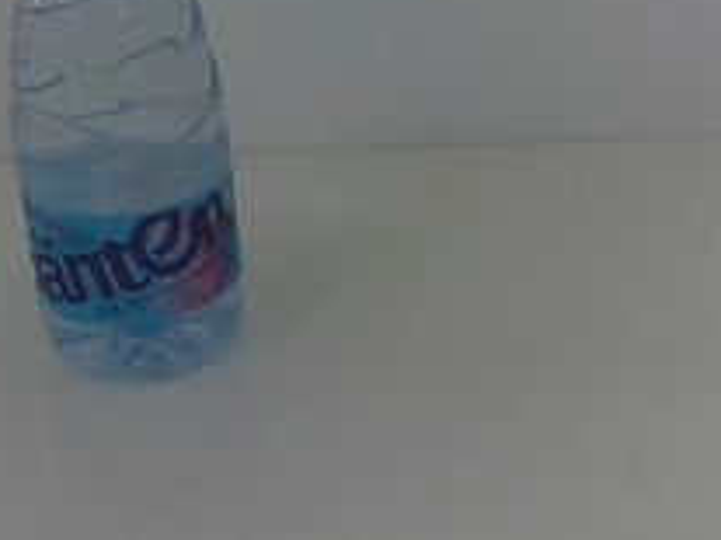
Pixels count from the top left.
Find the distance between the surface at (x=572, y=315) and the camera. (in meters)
~0.528 m.
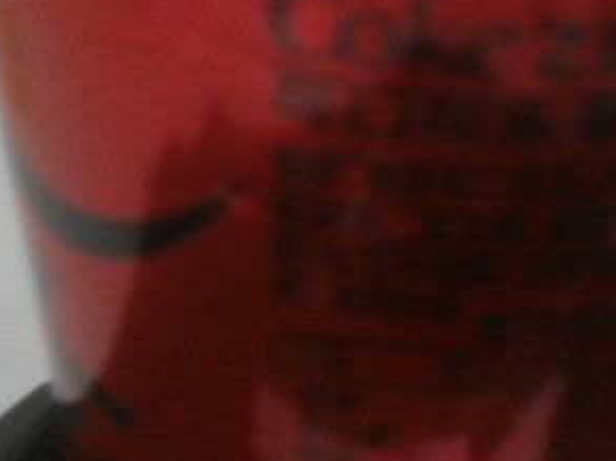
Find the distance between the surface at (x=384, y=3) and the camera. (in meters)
~0.248 m.
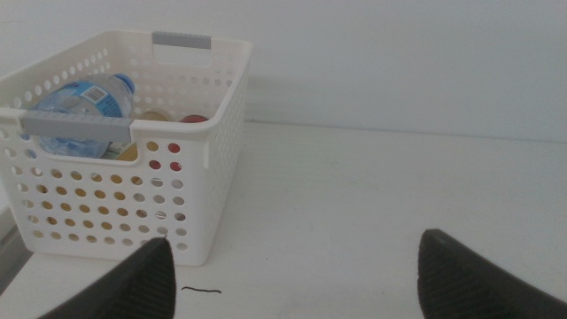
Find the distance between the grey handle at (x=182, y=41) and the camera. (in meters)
~0.502 m.
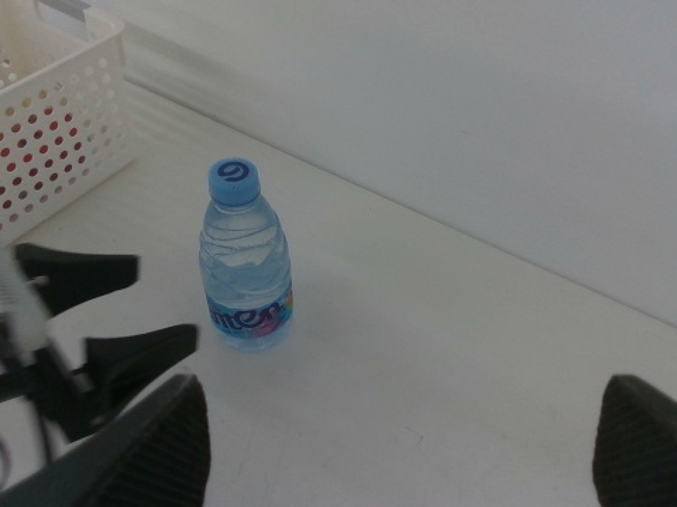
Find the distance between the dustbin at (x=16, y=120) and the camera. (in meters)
~0.527 m.
